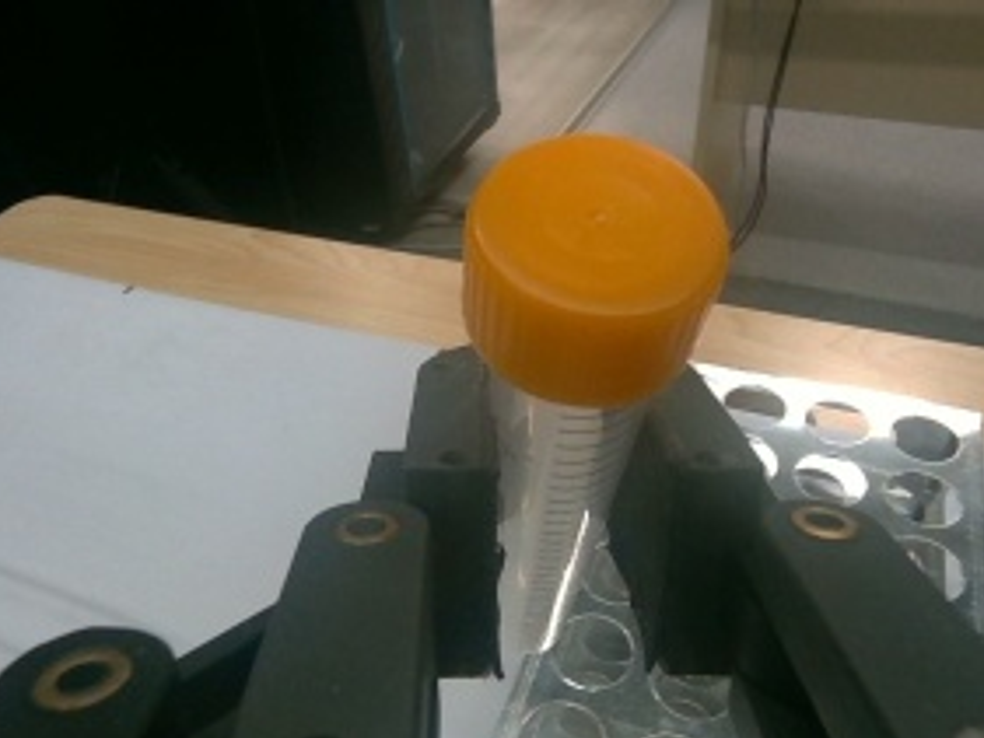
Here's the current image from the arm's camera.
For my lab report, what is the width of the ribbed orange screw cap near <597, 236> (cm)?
approx. 2.1cm
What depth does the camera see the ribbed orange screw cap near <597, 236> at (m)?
approx. 0.062m
